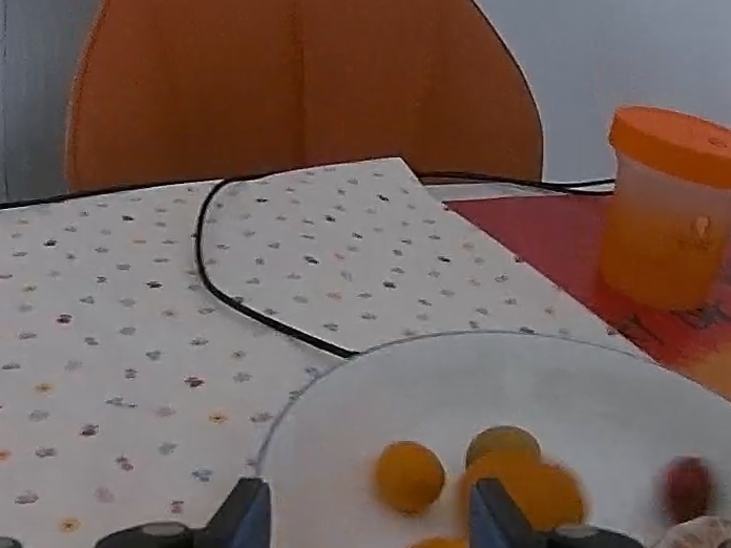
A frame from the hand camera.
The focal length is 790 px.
0.05 m of clearance, enough for the small orange fruit near <408, 469>?
Answer: Yep.
Is the orange cup near <687, 175> or is the small orange fruit near <408, 469> the farther one from the camera?
Answer: The orange cup.
What distance is the red fruit near <687, 483> from the camera at in m?
Answer: 0.285 m.
